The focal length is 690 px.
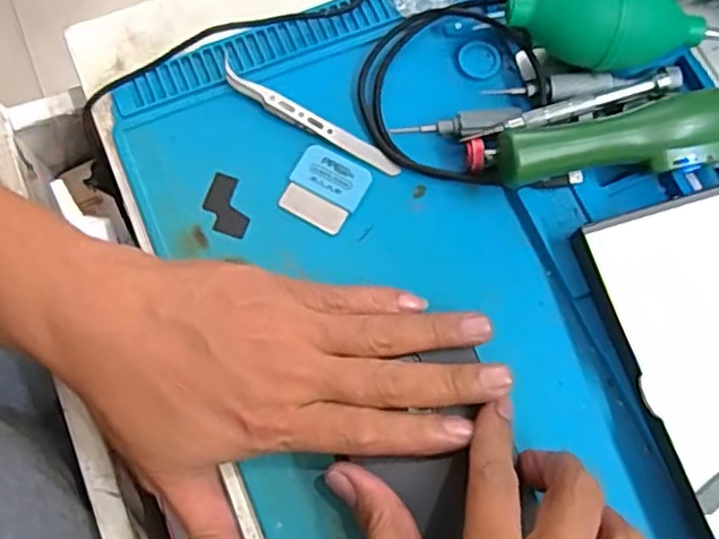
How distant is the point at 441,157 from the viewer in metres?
0.377

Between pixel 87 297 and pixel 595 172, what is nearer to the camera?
pixel 87 297

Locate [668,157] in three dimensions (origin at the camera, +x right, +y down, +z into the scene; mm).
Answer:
(155, -56, 347)

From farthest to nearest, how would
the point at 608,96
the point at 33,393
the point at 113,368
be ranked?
1. the point at 33,393
2. the point at 608,96
3. the point at 113,368

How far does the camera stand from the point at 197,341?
0.971 ft

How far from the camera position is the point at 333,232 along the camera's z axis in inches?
14.40

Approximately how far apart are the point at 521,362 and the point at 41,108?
0.316 meters

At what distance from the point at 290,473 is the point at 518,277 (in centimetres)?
15.2

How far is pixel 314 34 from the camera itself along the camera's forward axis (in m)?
0.403

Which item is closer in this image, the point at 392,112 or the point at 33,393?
the point at 392,112

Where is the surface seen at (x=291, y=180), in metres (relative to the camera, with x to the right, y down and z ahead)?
(-0.036, -0.048, 0.371)

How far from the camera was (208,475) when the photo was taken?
309 mm

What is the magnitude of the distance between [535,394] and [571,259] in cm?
7.2

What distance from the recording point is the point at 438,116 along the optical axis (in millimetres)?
380

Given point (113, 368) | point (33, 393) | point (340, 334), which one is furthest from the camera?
point (33, 393)

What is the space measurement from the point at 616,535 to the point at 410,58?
0.874ft

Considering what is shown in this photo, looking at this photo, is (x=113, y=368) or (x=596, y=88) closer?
(x=113, y=368)

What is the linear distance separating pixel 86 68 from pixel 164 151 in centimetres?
7.1

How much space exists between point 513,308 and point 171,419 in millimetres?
177

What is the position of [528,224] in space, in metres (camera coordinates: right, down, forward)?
(0.089, -0.024, 0.367)

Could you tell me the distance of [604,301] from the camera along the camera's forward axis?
0.353 m

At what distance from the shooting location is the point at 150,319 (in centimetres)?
29.2

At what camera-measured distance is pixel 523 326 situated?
35.5cm
